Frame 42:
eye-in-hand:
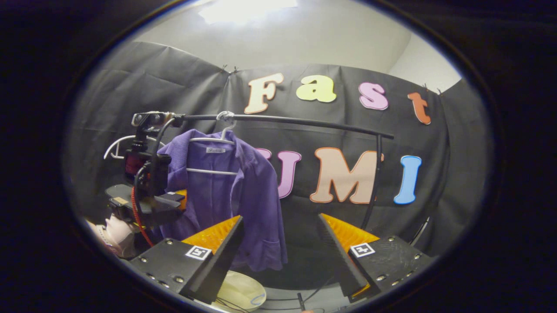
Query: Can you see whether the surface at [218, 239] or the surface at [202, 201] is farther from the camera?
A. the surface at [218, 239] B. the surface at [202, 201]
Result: B
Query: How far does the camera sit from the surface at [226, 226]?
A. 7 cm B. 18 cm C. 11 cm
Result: C
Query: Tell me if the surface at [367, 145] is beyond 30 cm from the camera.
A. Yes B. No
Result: A
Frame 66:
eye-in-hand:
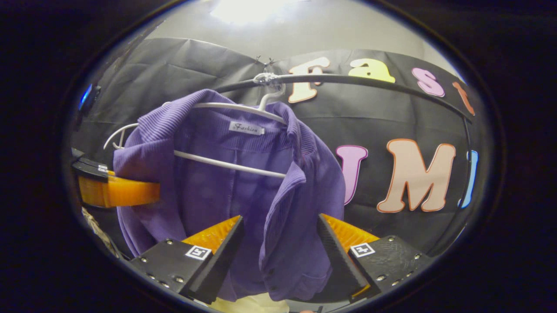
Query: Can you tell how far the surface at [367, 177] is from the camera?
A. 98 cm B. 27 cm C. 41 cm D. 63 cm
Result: C
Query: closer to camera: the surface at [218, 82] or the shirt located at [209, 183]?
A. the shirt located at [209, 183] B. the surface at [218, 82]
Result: A
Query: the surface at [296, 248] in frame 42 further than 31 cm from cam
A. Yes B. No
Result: A
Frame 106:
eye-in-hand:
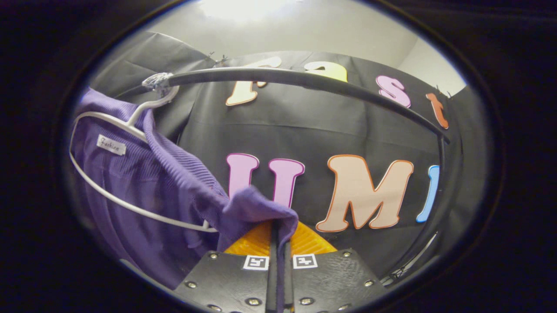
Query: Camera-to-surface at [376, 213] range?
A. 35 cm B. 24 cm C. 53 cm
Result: A
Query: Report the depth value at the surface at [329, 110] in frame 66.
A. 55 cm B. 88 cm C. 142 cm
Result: A
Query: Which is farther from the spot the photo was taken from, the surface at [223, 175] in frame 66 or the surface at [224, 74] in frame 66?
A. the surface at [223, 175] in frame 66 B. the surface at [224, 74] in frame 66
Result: B
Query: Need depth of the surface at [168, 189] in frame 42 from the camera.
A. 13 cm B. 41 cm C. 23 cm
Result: C
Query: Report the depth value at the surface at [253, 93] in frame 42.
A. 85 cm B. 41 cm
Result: A
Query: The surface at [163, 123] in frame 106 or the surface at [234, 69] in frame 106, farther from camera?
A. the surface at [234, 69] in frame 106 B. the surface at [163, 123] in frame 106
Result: B
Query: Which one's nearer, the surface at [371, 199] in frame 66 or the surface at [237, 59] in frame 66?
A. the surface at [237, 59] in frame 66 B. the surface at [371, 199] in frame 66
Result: B
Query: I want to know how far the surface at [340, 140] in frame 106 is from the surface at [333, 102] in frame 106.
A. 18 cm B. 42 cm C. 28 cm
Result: A
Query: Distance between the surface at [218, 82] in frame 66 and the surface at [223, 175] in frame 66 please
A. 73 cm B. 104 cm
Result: A
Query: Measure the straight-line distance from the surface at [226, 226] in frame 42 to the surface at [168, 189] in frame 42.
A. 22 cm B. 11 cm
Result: A
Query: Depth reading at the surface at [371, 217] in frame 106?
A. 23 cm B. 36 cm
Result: B
